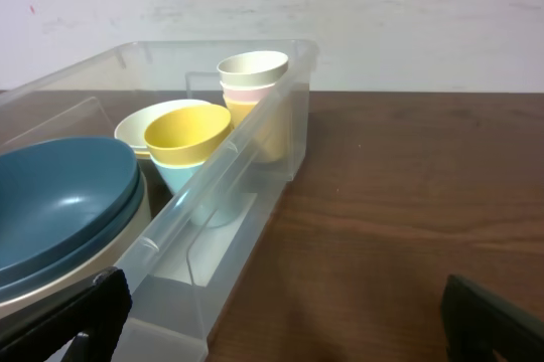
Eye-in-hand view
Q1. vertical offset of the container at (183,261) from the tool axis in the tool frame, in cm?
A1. down: 4.0 cm

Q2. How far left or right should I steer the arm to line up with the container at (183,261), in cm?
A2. left: 5.1 cm

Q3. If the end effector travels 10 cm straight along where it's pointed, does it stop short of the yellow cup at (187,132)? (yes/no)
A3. yes

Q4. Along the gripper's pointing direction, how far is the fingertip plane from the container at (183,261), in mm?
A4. ~66 mm

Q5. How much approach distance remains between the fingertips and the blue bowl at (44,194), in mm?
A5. ~201 mm

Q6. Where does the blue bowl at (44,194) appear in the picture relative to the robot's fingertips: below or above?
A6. above

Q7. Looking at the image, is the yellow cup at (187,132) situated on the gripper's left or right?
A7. left

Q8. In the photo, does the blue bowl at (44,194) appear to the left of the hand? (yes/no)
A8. yes

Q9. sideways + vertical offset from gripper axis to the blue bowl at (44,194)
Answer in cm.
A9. left: 22.5 cm, down: 7.0 cm

